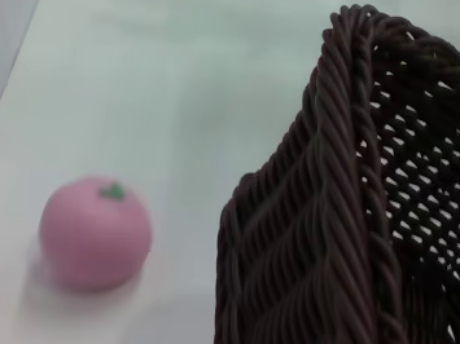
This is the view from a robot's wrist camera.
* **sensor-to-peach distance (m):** 0.43
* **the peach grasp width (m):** 0.06
